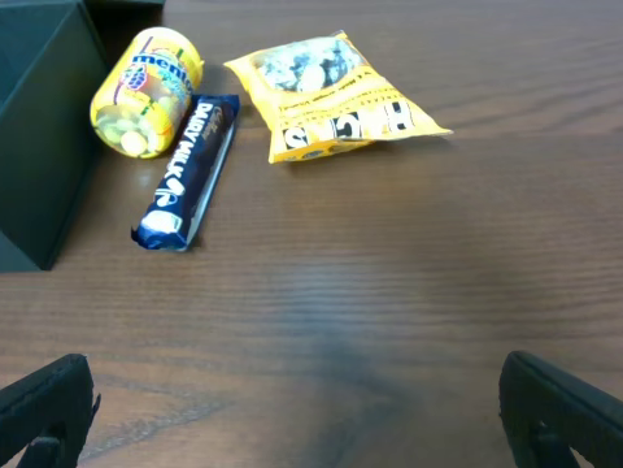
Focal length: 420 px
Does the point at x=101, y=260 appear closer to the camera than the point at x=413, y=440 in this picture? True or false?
False

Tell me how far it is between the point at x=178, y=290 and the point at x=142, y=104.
12.1 cm

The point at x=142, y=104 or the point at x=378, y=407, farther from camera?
The point at x=142, y=104

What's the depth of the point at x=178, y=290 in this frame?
23.8 cm

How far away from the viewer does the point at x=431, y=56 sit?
36.9 cm

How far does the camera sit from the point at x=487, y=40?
38.1 cm

